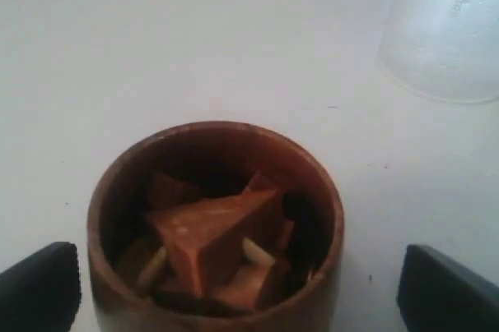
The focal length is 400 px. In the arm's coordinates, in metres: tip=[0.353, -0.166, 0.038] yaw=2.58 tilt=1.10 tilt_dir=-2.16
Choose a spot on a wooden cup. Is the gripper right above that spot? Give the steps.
Wooden cup: at (219, 324)
Where the gripper would land: (240, 265)
Offset right in the image: about -0.006 m
Offset up in the image: about -0.025 m
Image right, in the arm's axes = (cos(yaw), sin(yaw)) = (cos(2.58), sin(2.58)) = (-0.846, 0.533)
Image up, in the arm's axes = (-sin(yaw), cos(yaw)) = (-0.533, -0.846)
Move = offset right * image right + offset up * image up = -0.006 * (-0.846, 0.533) + (-0.025) * (-0.533, -0.846) = (0.018, 0.018) m
New position = tip + move = (0.353, -0.166) + (0.018, 0.018) = (0.371, -0.148) m
Length of the move = sqrt(0.018^2 + 0.018^2) = 0.025 m
Lined up (within 0.02 m)? 0.025 >= 0.02, so no
